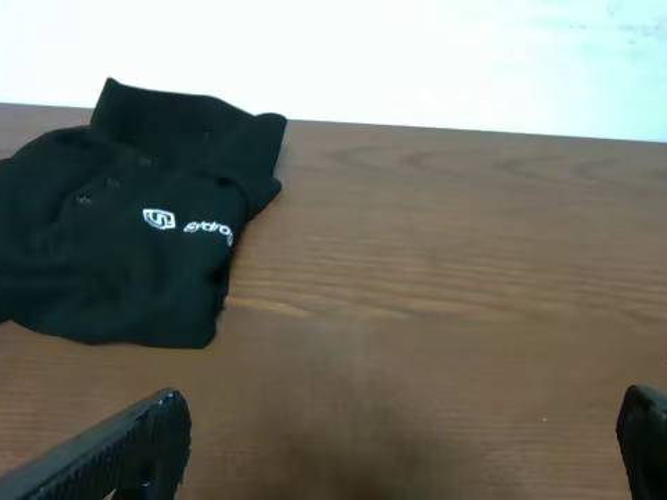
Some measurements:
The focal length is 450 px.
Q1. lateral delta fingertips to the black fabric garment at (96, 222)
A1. My estimate is 8 inches left.

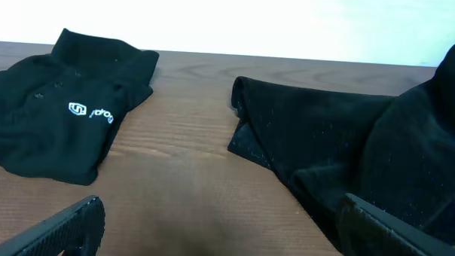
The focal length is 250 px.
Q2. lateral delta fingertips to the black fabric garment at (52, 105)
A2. My estimate is 9 inches left.

